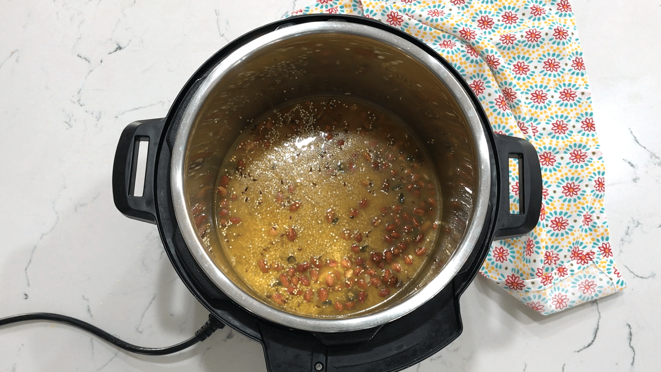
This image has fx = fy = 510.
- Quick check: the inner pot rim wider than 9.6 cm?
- Yep.
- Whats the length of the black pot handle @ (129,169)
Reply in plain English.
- Physically, the black pot handle @ (129,169) is about 7.2 cm in length.
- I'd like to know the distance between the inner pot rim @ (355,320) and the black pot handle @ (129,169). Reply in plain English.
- distance from the inner pot rim @ (355,320) to the black pot handle @ (129,169) is roughly 19.9 cm
